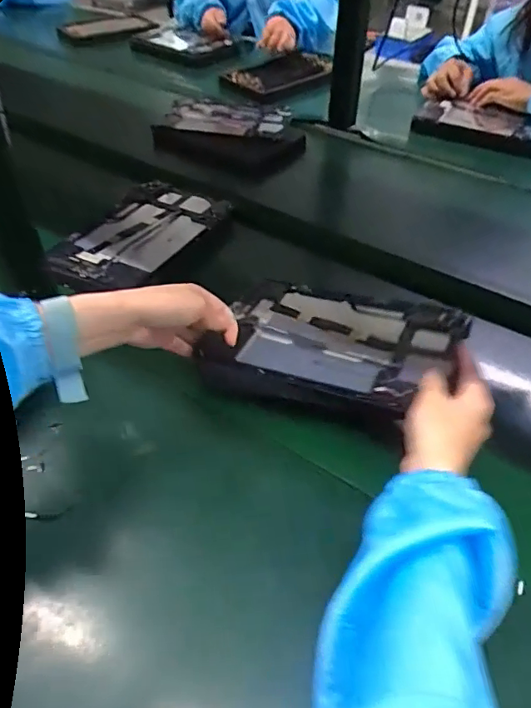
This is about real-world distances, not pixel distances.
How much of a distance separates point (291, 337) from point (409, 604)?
0.919ft

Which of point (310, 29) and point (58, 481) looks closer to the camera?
point (58, 481)

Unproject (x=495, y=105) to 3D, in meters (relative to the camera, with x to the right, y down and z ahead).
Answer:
(0.432, -0.466, 0.990)

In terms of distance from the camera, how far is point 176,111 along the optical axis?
1072 millimetres

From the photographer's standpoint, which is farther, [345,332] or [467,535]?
[345,332]

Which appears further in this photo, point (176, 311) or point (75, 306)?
point (176, 311)

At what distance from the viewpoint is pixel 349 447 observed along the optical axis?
1.651ft

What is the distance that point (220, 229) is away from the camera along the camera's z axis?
0.74 metres

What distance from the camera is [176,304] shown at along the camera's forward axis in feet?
1.44

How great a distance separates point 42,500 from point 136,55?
123.8 centimetres

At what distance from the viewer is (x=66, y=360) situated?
1.351ft

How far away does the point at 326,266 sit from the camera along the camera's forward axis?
2.355ft

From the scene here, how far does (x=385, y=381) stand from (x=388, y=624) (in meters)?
0.20

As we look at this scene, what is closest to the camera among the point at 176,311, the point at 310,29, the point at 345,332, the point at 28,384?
the point at 28,384

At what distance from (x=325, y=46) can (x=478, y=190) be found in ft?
2.14

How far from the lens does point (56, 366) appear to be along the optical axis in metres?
0.41

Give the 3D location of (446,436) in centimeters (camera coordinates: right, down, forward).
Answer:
(13.8, 6.3, 40.4)

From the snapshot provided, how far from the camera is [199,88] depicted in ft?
3.97

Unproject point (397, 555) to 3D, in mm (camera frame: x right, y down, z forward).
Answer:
(79, 120, 316)

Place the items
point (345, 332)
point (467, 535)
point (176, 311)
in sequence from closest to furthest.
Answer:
point (467, 535)
point (176, 311)
point (345, 332)

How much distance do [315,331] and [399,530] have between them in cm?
24.8

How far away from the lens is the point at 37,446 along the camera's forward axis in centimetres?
48.7

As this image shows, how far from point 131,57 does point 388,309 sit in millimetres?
1135
